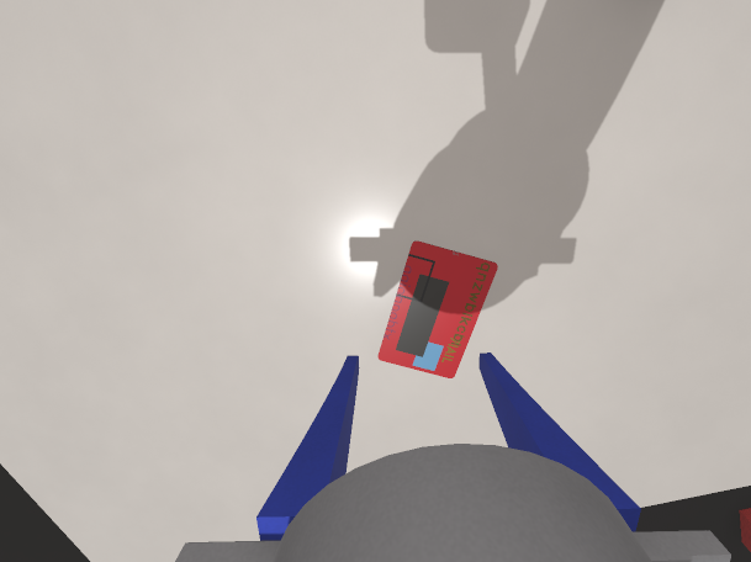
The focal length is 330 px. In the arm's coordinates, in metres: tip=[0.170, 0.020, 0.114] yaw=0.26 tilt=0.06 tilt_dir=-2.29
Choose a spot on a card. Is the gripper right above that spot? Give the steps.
Card: pixel (435, 308)
Where the gripper would land: (416, 311)
Gap right in the picture ≈ 0.012 m
Gap up in the picture ≈ 0.002 m
Picture right, in the arm's axes = (cos(yaw), sin(yaw)) = (cos(0.26), sin(0.26)) = (0.966, 0.257)
Picture up, in the arm's axes = (-sin(yaw), cos(yaw)) = (-0.257, 0.966)
Move = gap right * picture right + gap up * picture up = 0.012 * (0.966, 0.257) + 0.002 * (-0.257, 0.966) = (0.011, 0.005) m
Goal = tip + move = (0.170, 0.020) + (0.011, 0.005) = (0.181, 0.025) m
Length of the move = sqrt(0.011^2 + 0.005^2) = 0.012 m
Lined up (within 0.02 m)? 0.012 < 0.02, so yes
